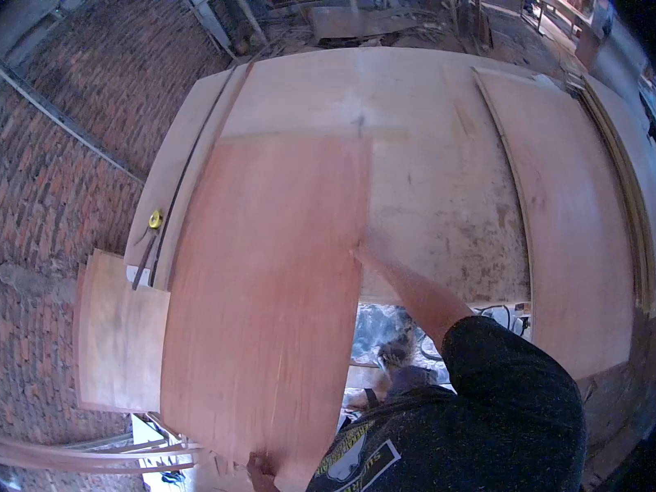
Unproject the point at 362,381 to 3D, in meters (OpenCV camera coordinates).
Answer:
(0.206, 0.765, 1.273)

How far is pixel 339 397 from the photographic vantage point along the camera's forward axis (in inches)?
22.84

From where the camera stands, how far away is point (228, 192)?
850 mm

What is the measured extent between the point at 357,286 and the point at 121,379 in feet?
5.97

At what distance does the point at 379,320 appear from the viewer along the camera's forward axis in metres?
1.39

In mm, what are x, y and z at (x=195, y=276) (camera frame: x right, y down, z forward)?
(-445, 104, 767)

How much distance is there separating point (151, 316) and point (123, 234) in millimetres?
738

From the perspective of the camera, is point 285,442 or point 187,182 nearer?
point 285,442

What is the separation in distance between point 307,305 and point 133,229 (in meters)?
0.89

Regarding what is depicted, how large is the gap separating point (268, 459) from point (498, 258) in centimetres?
89.7

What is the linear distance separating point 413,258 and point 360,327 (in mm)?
839

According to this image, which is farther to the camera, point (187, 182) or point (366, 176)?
point (187, 182)

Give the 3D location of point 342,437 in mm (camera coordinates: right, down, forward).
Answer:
(30, 309, 323)

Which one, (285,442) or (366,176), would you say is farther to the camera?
(366,176)

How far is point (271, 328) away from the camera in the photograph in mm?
670

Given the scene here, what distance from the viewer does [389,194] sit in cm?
74.0

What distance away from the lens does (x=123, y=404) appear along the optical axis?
43.59 inches

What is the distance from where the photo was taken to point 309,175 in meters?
0.81

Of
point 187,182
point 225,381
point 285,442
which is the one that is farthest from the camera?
point 187,182

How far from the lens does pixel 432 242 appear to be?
67.8 cm

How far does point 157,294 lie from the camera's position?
60.41 inches

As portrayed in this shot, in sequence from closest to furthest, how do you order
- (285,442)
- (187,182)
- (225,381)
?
(285,442) → (225,381) → (187,182)

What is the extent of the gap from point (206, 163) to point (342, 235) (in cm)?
65.4
